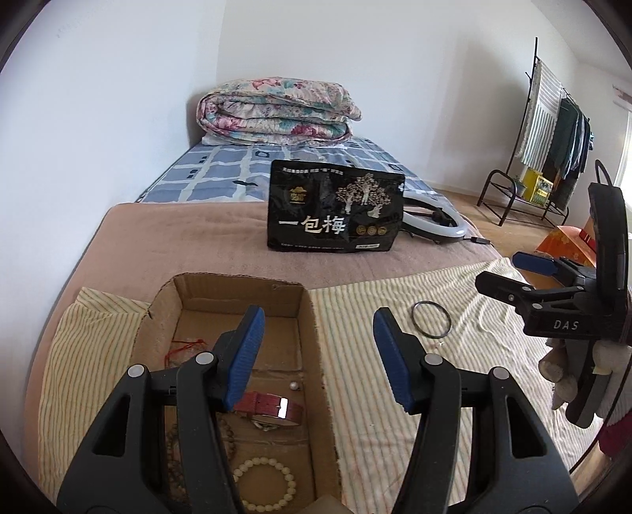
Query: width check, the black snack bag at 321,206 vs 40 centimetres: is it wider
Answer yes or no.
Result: No.
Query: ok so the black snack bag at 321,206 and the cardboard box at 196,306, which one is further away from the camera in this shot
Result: The black snack bag.
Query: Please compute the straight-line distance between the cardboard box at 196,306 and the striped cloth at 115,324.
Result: 0.128 metres.
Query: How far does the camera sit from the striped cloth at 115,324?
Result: 0.231 metres.
